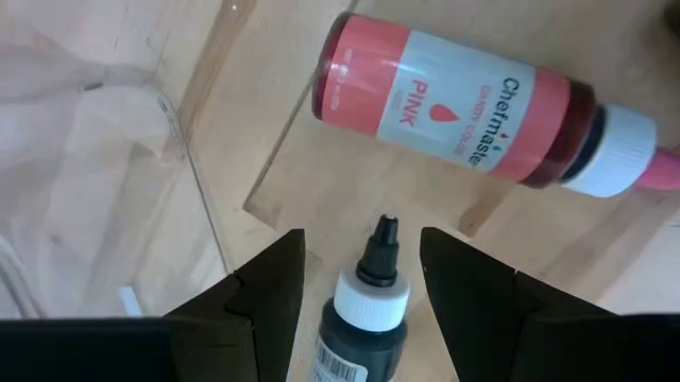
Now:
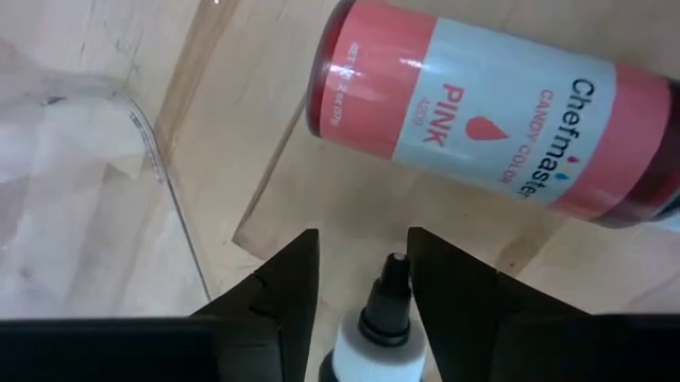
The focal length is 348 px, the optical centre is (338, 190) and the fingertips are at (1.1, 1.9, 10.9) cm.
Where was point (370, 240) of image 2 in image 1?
[360, 203]
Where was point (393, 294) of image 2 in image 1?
[384, 245]
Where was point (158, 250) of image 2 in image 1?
[179, 218]
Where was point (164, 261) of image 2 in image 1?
[184, 227]
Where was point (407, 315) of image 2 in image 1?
[395, 263]
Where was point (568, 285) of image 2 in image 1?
[512, 238]
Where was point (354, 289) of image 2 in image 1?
[351, 243]
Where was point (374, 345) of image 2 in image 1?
[369, 285]
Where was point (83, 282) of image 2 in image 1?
[110, 247]
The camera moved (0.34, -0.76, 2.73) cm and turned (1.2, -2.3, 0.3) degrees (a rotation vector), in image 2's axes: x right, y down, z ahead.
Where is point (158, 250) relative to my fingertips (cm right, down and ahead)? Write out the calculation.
Same point in image 1: (179, 218)
Lens distortion: small
With the camera's turn undone = (179, 218) rotated by (-1.2, 2.3, -0.3) degrees = (195, 226)
Parallax in x = 195 - 158 = 37 px
Pixels from centre = 195 - 338 = -143 px
Depth = (focal length * move right - pixels from centre * move ahead) / parallax = (348 * 0.34 - (-143) * 2.73) / 37 = (118.32 - (-390.39)) / 37 = 508.71 / 37 = 13.7 cm
Right of the camera = (x - centre x) * depth / focal length = (158 - 338) * 13.7 / 348 = -7.1 cm
Down from the camera = (y - centre y) * depth / focal length = (250 - 190) * 13.7 / 348 = 2.4 cm
Offset = (right, down, depth) - fingertips = (-7.1, 2.4, 13.7) - (1.1, 1.9, 10.9) = (-8.2, 0.5, 2.8) cm
If I closed now, would that point be between the fingertips? no
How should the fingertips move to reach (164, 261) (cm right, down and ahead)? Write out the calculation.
Same point in image 1: (184, 227)
Lens distortion: small
With the camera's turn undone = (184, 227) rotated by (-1.2, 2.3, -0.3) degrees = (200, 234)
Parallax in x = 200 - 164 = 36 px
Pixels from centre = 200 - 338 = -138 px
Depth = (focal length * move right - pixels from centre * move ahead) / parallax = (348 * 0.34 - (-138) * 2.73) / 36 = (118.32 - (-376.74)) / 36 = 495.06 / 36 = 13.8 cm
Right of the camera = (x - centre x) * depth / focal length = (164 - 338) * 13.8 / 348 = -6.9 cm
Down from the camera = (y - centre y) * depth / focal length = (261 - 190) * 13.8 / 348 = 2.8 cm
Offset = (right, down, depth) - fingertips = (-6.9, 2.8, 13.8) - (1.1, 1.9, 10.9) = (-8.0, 0.9, 2.9) cm
If I closed now, would that point be between the fingertips? no
